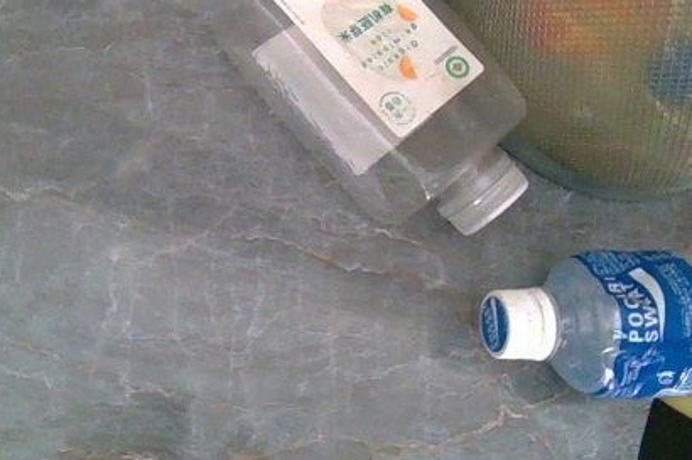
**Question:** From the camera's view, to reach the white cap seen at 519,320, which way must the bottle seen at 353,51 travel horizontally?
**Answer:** right

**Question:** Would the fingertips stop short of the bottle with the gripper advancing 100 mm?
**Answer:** Yep

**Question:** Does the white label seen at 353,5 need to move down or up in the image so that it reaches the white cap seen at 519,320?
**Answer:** down

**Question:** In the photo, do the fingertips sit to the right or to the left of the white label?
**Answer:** left

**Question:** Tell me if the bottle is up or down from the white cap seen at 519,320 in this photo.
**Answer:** up

